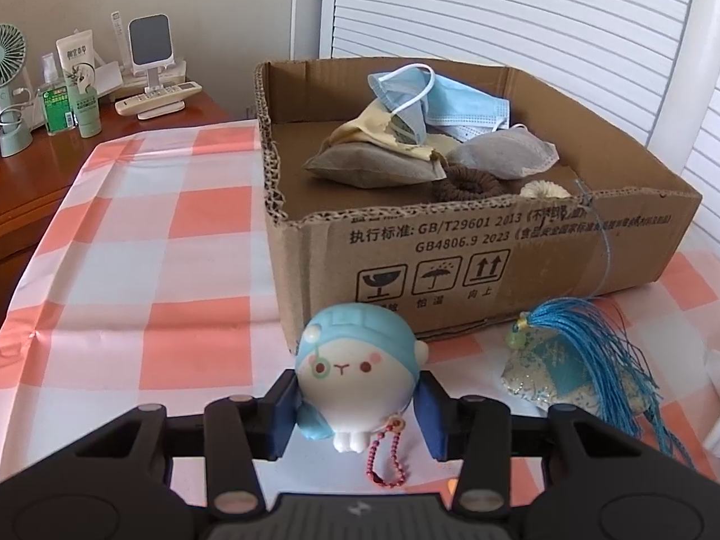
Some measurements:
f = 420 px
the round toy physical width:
40 mm
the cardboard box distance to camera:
169 mm
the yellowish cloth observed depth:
260 mm
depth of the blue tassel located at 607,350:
160 mm
